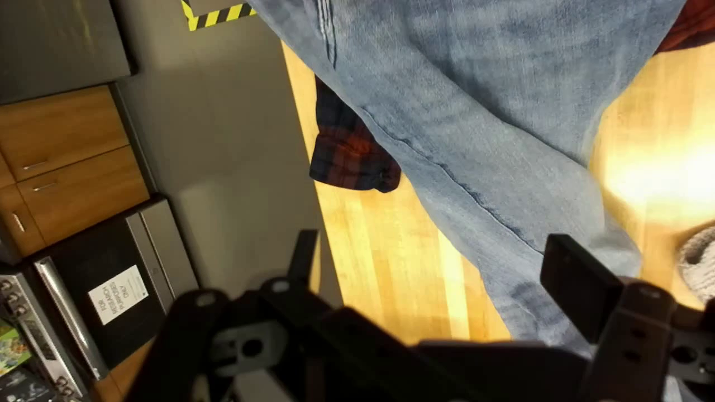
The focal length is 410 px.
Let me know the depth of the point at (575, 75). About 268 millimetres.
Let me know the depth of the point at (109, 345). About 2245 millimetres.
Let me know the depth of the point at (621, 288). About 120 millimetres.
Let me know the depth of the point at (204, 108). About 2082 millimetres.
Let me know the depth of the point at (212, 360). About 88 millimetres.
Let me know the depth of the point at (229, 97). About 1968 millimetres.
